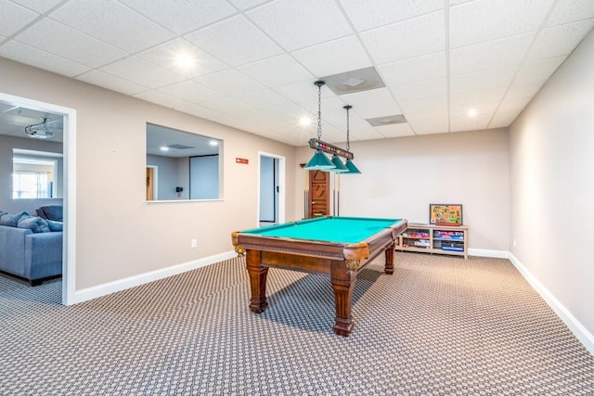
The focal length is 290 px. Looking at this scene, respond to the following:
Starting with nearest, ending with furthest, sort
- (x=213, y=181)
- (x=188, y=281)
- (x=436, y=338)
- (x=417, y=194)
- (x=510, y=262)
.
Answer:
1. (x=436, y=338)
2. (x=188, y=281)
3. (x=510, y=262)
4. (x=417, y=194)
5. (x=213, y=181)

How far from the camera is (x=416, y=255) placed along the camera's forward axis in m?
5.51

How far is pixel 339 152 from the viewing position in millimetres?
3832

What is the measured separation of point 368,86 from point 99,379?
346 centimetres

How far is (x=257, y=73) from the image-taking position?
2949mm

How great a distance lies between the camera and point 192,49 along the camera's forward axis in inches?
96.5

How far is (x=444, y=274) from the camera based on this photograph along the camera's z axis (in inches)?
167

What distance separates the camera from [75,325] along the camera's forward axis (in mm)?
2613

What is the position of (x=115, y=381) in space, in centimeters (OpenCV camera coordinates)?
(-113, 115, 183)

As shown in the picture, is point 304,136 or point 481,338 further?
point 304,136

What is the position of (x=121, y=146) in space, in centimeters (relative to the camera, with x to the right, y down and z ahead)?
(-215, -63, 358)

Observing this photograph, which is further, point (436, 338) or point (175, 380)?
point (436, 338)

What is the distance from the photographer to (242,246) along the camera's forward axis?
9.34 ft

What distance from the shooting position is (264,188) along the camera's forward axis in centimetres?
952

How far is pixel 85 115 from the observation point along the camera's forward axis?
3.21 meters

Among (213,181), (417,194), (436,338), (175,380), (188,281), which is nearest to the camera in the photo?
(175,380)

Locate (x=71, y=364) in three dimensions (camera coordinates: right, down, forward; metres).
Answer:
(-1.54, 1.14, 2.01)

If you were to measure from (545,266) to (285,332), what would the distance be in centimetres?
300

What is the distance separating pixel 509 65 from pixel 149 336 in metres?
3.98

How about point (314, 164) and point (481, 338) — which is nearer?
point (481, 338)

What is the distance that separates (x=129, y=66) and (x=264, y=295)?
2.57 m

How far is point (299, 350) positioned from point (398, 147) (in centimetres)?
500

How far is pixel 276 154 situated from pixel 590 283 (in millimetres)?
5364
